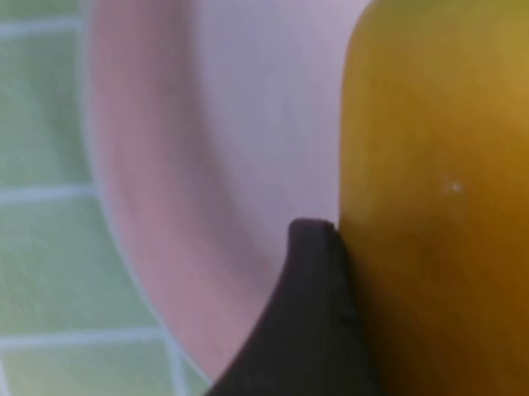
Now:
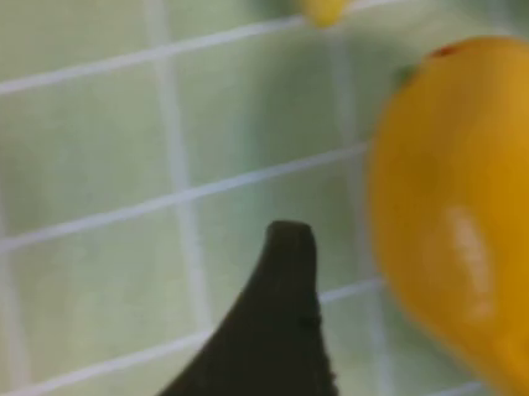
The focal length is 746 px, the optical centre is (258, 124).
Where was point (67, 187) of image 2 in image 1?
out of view
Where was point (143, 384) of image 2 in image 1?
out of view
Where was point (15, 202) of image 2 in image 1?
out of view
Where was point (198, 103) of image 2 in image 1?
out of view
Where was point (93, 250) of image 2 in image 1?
out of view
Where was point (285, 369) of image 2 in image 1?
on the gripper
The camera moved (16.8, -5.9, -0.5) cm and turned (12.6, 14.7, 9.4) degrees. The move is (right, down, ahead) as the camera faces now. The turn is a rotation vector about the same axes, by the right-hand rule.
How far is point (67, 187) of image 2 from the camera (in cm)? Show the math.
Same point in image 1: out of view, so can't triangulate
Estimated depth ≈ 20.0 cm
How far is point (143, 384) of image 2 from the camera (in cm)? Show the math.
Same point in image 1: out of view, so can't triangulate
Estimated depth ≈ 20.6 cm
